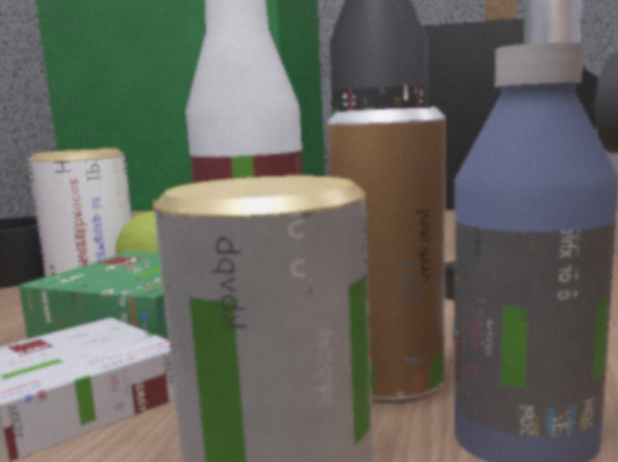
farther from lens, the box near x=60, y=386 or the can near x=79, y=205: the can
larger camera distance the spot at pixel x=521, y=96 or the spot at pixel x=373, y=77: the spot at pixel x=373, y=77
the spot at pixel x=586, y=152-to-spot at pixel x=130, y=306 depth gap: 5.8 in
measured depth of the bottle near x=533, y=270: 8.9 in
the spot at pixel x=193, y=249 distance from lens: 8.3 in
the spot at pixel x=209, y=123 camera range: 13.3 in
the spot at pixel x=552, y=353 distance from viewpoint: 9.1 in
